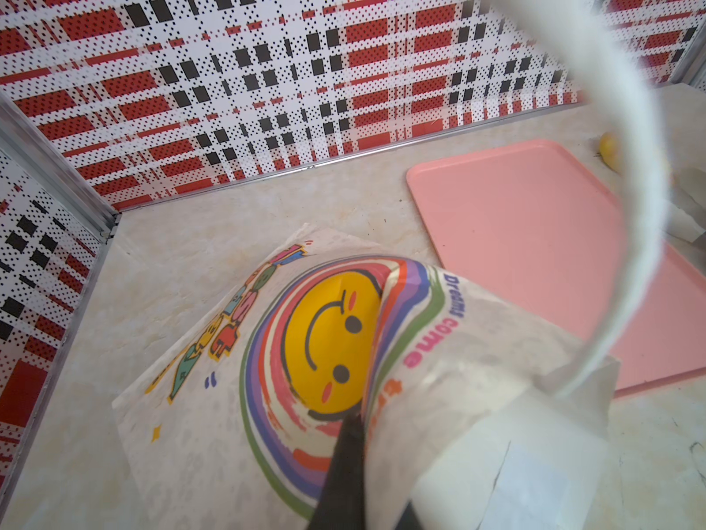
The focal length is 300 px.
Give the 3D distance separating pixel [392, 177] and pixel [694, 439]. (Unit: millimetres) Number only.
446
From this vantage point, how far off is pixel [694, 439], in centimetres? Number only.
24.8
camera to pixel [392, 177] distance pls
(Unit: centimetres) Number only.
50.8
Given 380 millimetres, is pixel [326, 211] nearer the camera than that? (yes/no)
no
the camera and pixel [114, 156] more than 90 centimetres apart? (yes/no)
no
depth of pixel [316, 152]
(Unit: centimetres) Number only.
60.0
